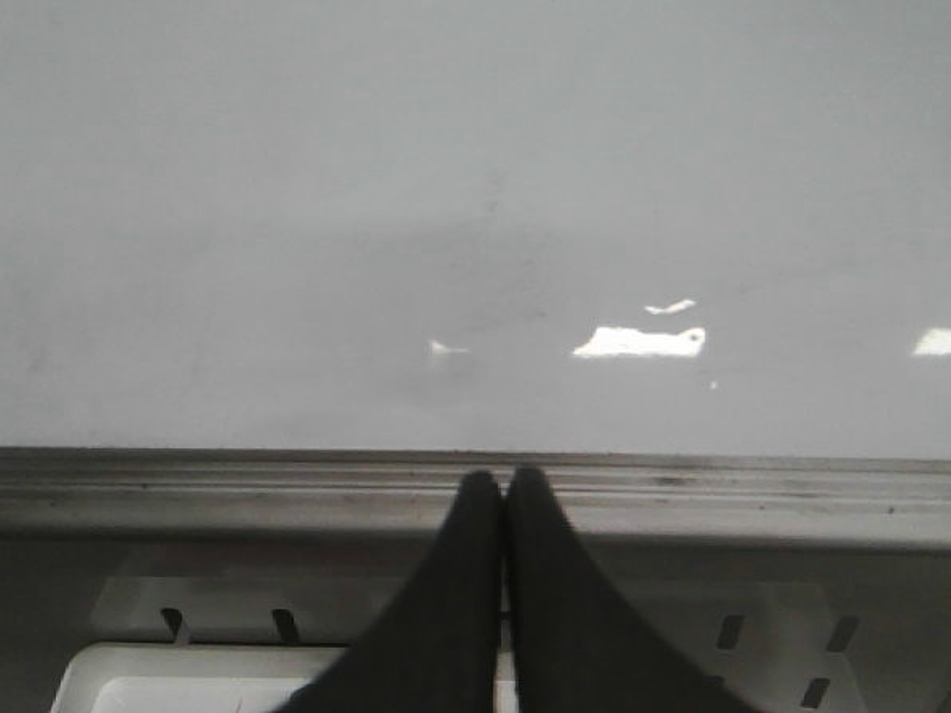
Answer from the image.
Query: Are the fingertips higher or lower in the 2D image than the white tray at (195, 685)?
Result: Higher.
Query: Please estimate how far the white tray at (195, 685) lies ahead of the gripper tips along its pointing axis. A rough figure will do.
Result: 13 centimeters.
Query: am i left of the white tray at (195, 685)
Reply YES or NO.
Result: NO.
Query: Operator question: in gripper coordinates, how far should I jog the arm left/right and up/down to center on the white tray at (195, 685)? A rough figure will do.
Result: 11 centimeters to the left, then 16 centimeters down.
